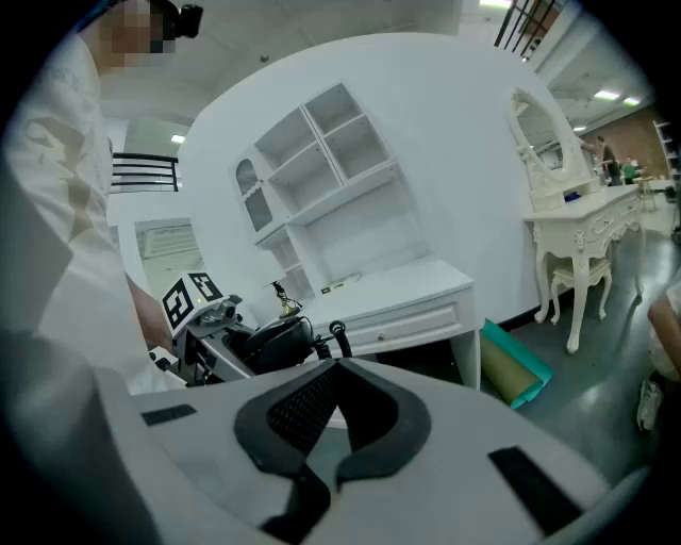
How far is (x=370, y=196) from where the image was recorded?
0.913m

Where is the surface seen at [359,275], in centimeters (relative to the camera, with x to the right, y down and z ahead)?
(11.1, -0.2, 102.1)

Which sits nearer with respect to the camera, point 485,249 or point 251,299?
point 485,249

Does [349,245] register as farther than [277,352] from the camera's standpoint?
Yes

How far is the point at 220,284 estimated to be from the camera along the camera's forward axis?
1.693 m

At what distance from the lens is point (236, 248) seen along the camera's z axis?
4.763 ft

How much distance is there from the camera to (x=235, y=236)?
1420mm

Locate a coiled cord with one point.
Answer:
(335,334)

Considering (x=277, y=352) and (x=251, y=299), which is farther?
(x=251, y=299)

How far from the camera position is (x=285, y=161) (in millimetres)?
1015

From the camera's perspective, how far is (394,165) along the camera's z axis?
65.3cm

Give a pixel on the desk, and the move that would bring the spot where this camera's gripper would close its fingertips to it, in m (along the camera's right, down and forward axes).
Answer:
(404, 292), offset (0.216, 0.003, 0.404)

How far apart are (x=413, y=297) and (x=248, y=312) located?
1.657 meters

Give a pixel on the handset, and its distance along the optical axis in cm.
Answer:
(272, 341), 17.5 cm

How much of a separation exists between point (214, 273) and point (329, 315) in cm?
189.4

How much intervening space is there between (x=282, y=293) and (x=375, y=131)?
97.7 cm

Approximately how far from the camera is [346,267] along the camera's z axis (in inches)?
42.30

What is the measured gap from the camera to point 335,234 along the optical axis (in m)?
1.044

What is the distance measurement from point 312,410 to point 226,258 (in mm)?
1957

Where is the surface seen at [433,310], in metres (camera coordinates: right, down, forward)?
(0.266, 0.101, 0.425)
